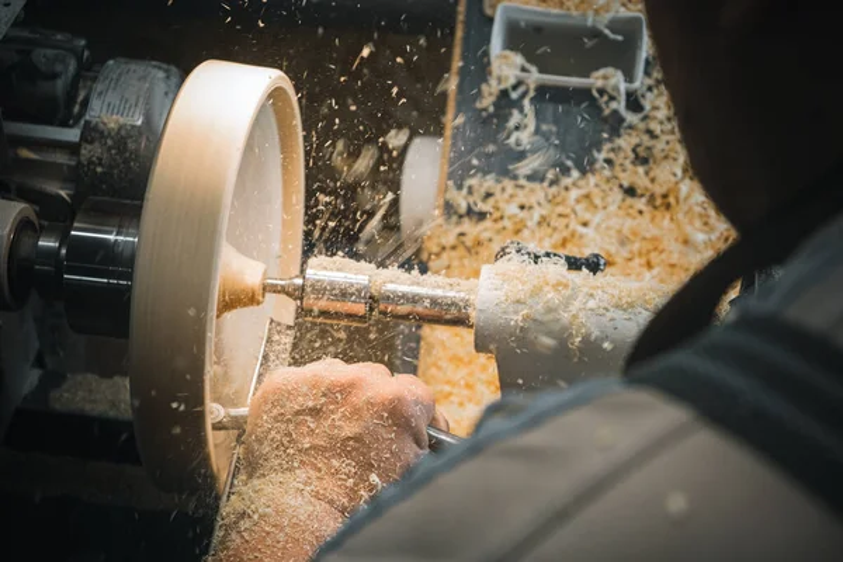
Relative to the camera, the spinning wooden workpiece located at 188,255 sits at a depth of 73.4 cm.
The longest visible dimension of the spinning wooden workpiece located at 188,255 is 28.0 cm.
